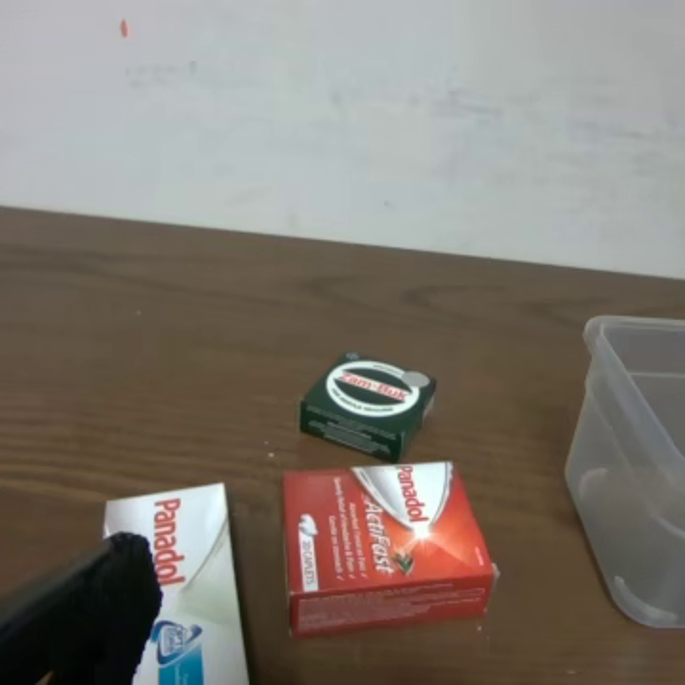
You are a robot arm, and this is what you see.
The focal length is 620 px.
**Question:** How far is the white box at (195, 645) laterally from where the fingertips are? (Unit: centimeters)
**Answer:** 8.6 cm left or so.

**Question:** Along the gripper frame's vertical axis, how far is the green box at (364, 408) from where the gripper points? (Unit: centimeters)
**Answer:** The up/down offset of the green box at (364, 408) from the tool axis, in the tool frame, is 11.8 cm down.

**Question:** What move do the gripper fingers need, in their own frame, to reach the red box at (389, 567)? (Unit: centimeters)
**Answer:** It needs 1.9 cm left, 12.6 cm down and 12.1 cm forward.

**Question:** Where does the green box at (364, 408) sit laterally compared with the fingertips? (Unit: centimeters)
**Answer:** Best guess: 4.1 cm left.

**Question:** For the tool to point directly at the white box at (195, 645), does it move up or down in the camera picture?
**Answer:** Down.

